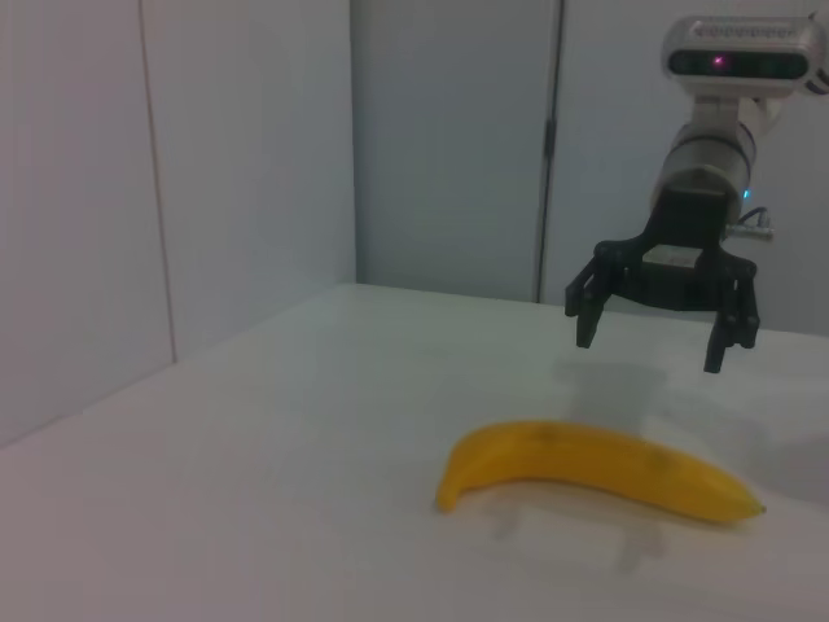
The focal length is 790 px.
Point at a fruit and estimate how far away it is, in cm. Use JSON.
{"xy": [599, 471], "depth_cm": 49.9}
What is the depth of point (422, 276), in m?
0.98
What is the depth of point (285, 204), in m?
0.84
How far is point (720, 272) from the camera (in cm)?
46.2
